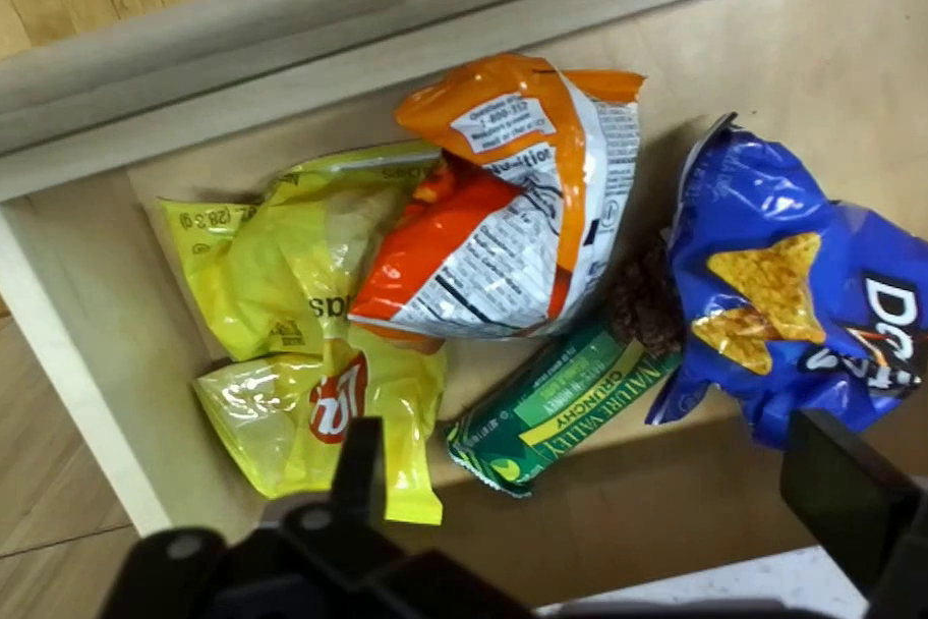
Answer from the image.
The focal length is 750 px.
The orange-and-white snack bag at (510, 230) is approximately 2.6 inches in width.
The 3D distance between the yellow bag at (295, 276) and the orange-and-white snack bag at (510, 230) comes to 3.3 inches.
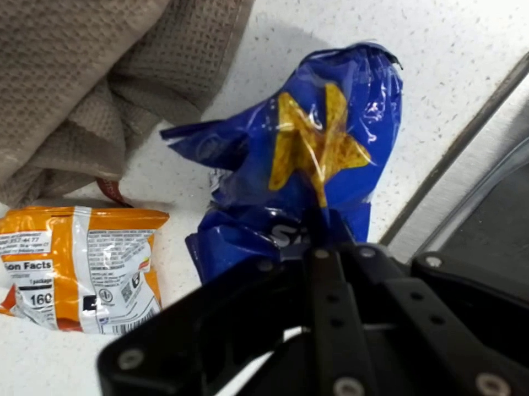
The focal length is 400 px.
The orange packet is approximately 3.9 inches in width.
